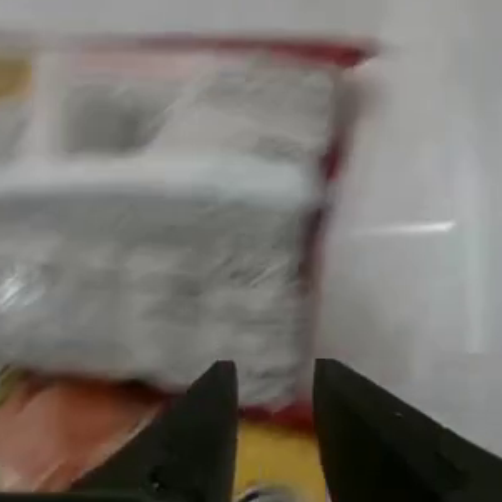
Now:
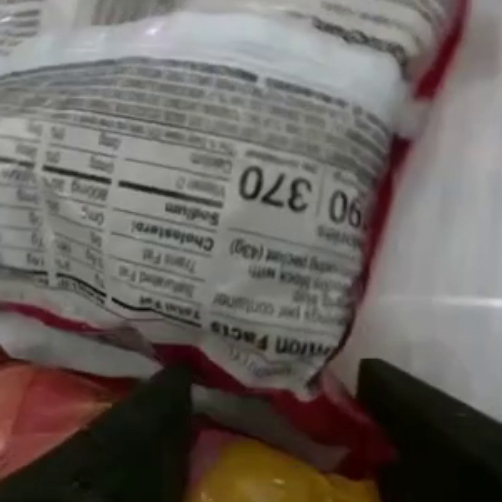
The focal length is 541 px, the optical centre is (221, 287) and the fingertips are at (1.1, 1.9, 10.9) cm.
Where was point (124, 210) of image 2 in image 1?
[135, 302]
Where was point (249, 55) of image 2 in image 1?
[210, 190]
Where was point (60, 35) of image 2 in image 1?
[51, 166]
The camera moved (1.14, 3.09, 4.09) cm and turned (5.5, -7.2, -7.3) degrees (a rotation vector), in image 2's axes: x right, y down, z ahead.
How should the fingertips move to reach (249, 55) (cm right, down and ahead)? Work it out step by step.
Same point in image 1: (210, 190)
Lens distortion: small
Corrected for the turn = (210, 190) rotated by (-5.5, 7.2, 7.3) degrees = (287, 246)
Disparity in y = 246 - 55 = 191 px
Pixels from centre = 246 - 287 = -41 px
Depth = (focal length · move down - pixels from centre · move ahead) / disparity = (541 · 3.09 - (-41) · 4.09) / 191 = (1671.69 - (-167.69)) / 191 = 1839.38 / 191 = 9.6 cm
Right of the camera = (x - centre x) · depth / focal length = (249 - 221) · 9.6 / 541 = 0.5 cm
Down from the camera = (y - centre y) · depth / focal length = (55 - 287) · 9.6 / 541 = -4.1 cm
Offset = (right, down, depth) - fingertips = (0.5, -4.1, 9.6) - (1.1, 1.9, 10.9) = (-0.6, -6.0, -1.3) cm
Between the fingers? no
